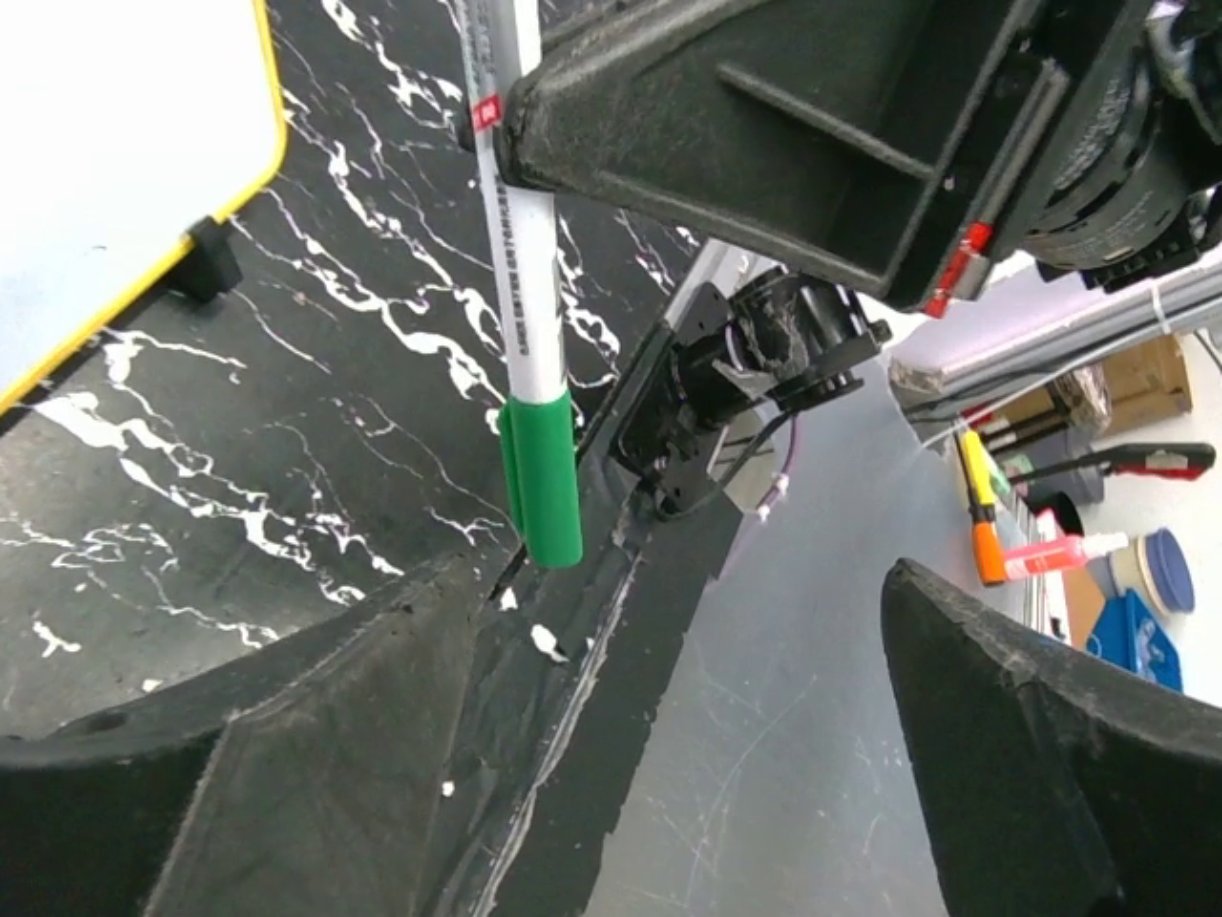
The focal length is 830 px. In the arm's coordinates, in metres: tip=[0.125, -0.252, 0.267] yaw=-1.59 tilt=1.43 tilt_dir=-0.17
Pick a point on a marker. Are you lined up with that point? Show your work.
Marker: at (543, 520)
Where the gripper would land if it went straight down: (184, 733)
Offset right in the image ≈ -0.014 m (measured parallel to the ground, though from here the point appears right of the landing spot)
Offset up in the image ≈ 0.010 m
Image right, in the arm's axes = (cos(yaw), sin(yaw)) = (cos(-1.59), sin(-1.59)) = (-0.019, -1.000)
Image up, in the arm's axes = (-sin(yaw), cos(yaw)) = (1.000, -0.019)
Move = offset right × image right + offset up × image up = -0.014 × (-0.019, -1.000) + 0.010 × (1.000, -0.019) = (0.010, 0.014) m
Goal = tip + move = (0.125, -0.252) + (0.010, 0.014) = (0.135, -0.238) m
Length of the move = √(0.010² + 0.014²) = 0.017 m
Lined up (within 0.02 m)? 0.017 < 0.02, so yes
